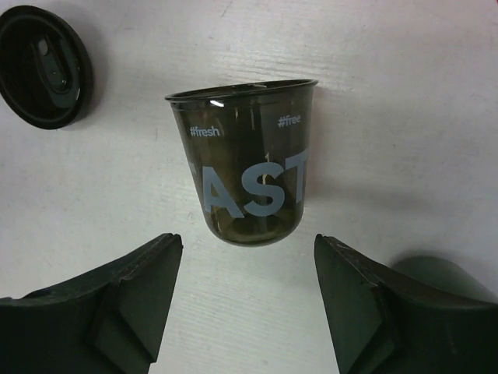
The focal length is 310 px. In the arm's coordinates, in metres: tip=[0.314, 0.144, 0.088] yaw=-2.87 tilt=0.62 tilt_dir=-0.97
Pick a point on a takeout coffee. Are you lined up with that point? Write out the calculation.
Takeout coffee: pixel (249, 179)
Going straight down, the gripper lands at: (248, 211)
Offset right in the picture ≈ 0.001 m
Offset up in the picture ≈ 0.018 m
Picture right, in the arm's axes = (cos(yaw), sin(yaw)) = (cos(-2.87), sin(-2.87)) = (-0.963, -0.268)
Picture up, in the arm's axes = (-sin(yaw), cos(yaw)) = (0.268, -0.963)
Move = offset right × picture right + offset up × picture up = 0.001 × (-0.963, -0.268) + 0.018 × (0.268, -0.963) = (0.004, -0.018) m
Target = tip + move = (0.314, 0.144) + (0.004, -0.018) = (0.318, 0.126) m
Length of the move = √(0.004² + (-0.018)²) = 0.018 m
Lined up (within 0.02 m)? 0.018 < 0.02, so yes
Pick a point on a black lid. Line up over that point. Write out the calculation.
Black lid: pixel (43, 66)
Going straight down, the gripper lands at: (248, 211)
Offset right in the picture ≈ -0.189 m
Offset up in the picture ≈ 0.083 m
Picture right, in the arm's axes = (cos(yaw), sin(yaw)) = (cos(-2.87), sin(-2.87)) = (-0.963, -0.268)
Picture up, in the arm's axes = (-sin(yaw), cos(yaw)) = (0.268, -0.963)
Move = offset right × picture right + offset up × picture up = -0.189 × (-0.963, -0.268) + 0.083 × (0.268, -0.963) = (0.204, -0.029) m
Target = tip + move = (0.314, 0.144) + (0.204, -0.029) = (0.518, 0.115) m
Length of the move = √(0.204² + (-0.029)²) = 0.206 m
Lined up before moving (within 0.02 m)? 0.206 ≥ 0.02, so no
